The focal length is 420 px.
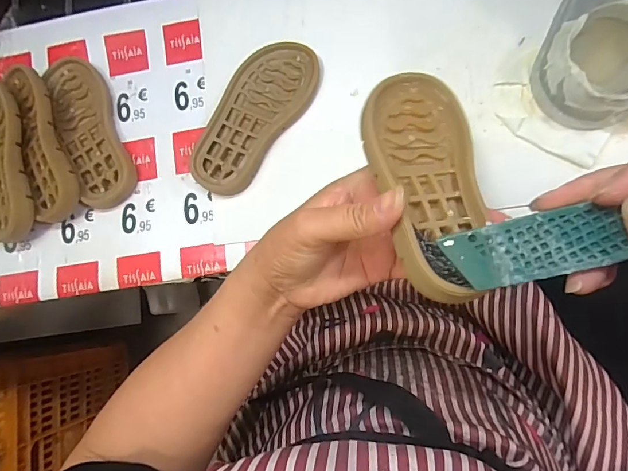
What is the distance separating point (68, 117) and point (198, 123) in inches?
4.82

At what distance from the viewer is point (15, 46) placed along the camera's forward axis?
417 millimetres

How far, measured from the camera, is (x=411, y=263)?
0.206 meters

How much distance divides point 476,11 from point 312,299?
285 millimetres

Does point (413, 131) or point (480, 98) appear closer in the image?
point (413, 131)

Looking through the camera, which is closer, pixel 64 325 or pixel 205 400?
pixel 205 400

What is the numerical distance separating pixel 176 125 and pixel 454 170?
0.824 feet

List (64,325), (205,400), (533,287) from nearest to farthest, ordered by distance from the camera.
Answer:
(205,400)
(533,287)
(64,325)

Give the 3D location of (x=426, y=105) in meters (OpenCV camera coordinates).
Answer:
(0.070, -0.081, 0.262)

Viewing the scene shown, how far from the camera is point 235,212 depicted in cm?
35.7

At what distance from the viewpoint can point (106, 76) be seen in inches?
15.49

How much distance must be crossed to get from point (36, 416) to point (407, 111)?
946mm

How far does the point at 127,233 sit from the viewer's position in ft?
1.201

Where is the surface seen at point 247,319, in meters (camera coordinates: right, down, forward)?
(-0.042, 0.053, 0.268)

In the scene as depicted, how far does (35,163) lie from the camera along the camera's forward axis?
14.60 inches

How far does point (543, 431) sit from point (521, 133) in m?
0.251

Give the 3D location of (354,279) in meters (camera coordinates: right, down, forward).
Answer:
(0.026, 0.028, 0.266)

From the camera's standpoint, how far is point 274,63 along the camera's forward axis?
364 mm

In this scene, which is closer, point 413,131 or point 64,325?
point 413,131

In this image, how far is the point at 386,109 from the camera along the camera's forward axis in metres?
0.251

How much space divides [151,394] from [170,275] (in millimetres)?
100

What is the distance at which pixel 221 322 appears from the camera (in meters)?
0.277

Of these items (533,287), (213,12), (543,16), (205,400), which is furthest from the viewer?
(533,287)
